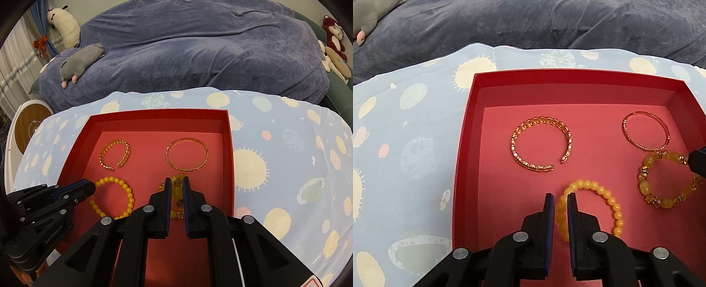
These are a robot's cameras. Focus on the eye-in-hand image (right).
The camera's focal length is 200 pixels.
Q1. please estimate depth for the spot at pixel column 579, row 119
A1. 20 centimeters

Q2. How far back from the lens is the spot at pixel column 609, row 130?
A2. 20 centimeters

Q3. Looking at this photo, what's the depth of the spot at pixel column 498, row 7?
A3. 55 centimeters

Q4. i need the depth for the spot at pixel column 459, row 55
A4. 27 centimeters

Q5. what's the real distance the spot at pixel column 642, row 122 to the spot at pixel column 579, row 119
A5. 8 centimeters

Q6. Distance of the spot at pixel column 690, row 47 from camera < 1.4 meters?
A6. yes

